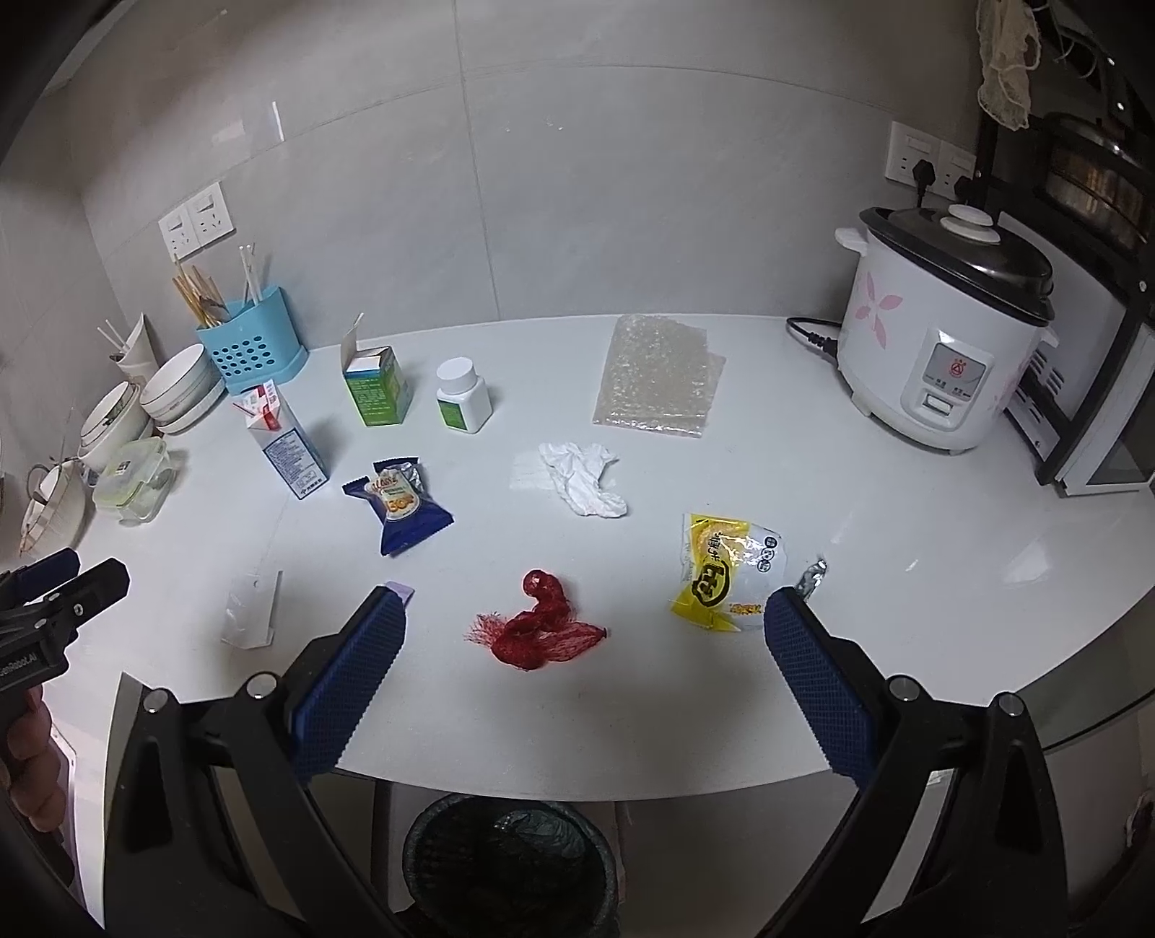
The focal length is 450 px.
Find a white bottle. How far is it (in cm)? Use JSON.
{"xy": [463, 395], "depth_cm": 40.2}
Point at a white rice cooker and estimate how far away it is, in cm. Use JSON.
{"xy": [948, 311], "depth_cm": 27.3}
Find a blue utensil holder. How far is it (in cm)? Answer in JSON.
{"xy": [258, 346], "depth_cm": 49.1}
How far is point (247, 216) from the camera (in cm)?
40.5
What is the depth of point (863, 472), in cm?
37.4
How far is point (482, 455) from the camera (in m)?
0.414
